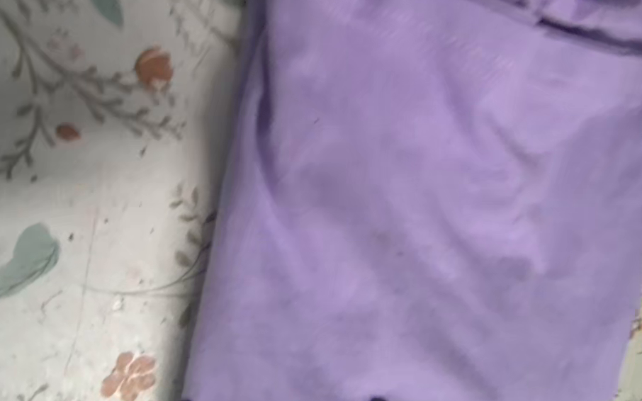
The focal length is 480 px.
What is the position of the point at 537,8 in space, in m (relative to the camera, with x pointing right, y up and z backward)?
(0.075, 0.064, -0.170)

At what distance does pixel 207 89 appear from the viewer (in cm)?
14.7

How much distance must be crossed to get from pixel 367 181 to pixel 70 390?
0.370 ft

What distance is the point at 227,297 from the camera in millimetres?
152

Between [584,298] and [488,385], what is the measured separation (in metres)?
0.066

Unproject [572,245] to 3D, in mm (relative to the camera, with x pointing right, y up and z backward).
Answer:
(108, -17, -221)

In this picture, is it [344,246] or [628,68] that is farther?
[628,68]

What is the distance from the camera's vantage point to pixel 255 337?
16.0 centimetres

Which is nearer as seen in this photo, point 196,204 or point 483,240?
point 196,204

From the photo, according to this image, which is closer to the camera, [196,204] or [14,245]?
[14,245]

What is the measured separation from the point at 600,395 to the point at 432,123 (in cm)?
18.5

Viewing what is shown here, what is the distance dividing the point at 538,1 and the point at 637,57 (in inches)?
2.47

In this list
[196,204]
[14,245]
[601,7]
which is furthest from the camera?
[601,7]

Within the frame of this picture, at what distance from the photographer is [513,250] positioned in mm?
198

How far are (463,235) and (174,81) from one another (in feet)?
0.377

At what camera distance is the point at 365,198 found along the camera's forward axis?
6.44 inches

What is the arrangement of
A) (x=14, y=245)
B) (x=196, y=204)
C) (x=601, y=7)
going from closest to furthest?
(x=14, y=245) < (x=196, y=204) < (x=601, y=7)

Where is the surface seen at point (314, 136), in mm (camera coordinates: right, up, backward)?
(-3, 20, -153)

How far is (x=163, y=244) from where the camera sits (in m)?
0.152

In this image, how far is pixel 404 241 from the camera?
0.172 m

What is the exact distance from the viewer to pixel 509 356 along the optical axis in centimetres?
21.3

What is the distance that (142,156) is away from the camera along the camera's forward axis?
14.3 centimetres

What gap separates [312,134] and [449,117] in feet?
0.162
